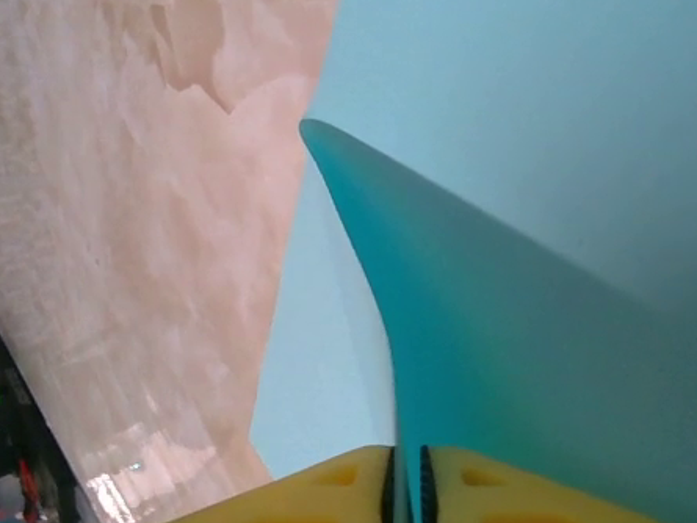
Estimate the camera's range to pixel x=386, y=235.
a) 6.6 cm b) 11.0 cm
b)
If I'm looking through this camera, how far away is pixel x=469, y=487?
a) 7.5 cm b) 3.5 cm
a)
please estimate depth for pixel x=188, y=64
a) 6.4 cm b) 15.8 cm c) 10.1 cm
b)
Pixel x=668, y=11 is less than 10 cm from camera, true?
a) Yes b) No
a)
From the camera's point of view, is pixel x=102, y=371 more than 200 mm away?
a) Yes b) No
a)
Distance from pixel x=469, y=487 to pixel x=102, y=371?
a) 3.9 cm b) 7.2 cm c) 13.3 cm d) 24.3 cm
d)
